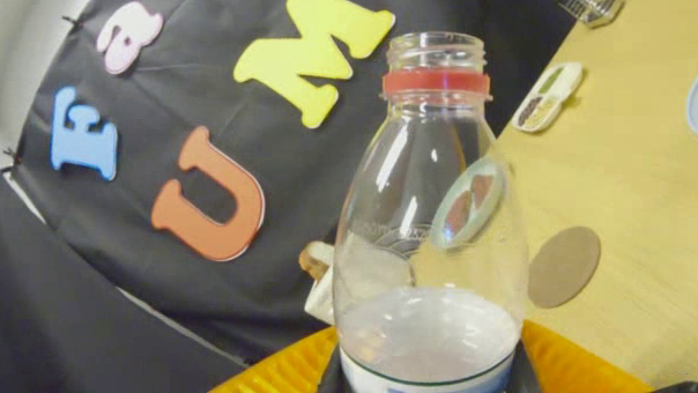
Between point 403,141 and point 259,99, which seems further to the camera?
point 259,99

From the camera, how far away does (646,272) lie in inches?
9.02

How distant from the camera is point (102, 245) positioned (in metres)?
0.955

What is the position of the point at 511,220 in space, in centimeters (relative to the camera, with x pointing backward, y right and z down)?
(-9.5, 4.3, 0.8)

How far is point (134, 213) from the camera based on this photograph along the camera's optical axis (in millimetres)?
971

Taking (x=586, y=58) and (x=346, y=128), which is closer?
(x=586, y=58)

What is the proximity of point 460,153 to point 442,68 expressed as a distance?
1.02 inches

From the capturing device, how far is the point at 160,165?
94.4 centimetres

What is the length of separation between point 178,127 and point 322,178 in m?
0.432

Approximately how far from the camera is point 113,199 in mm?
977

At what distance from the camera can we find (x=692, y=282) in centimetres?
18.0

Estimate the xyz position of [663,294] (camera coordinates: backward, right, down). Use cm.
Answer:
(-20.0, 22.6, 9.0)

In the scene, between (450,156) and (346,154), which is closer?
(450,156)

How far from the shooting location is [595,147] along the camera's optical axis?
40.7cm

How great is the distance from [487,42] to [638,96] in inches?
19.09

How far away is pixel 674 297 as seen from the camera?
189 mm

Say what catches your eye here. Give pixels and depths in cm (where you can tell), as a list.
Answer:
- clear plastic bottle [428,254]
- round brown coaster [564,267]: 32.7 cm

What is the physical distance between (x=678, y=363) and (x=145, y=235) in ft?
3.720
